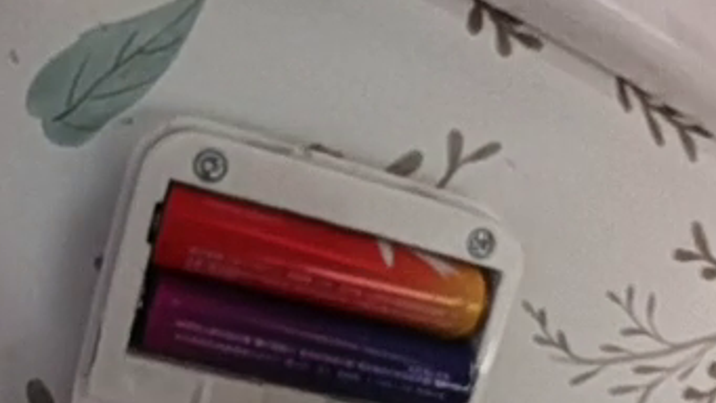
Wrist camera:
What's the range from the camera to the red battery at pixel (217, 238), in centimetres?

roughly 8.4 centimetres

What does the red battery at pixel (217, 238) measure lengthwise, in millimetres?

roughly 43 millimetres

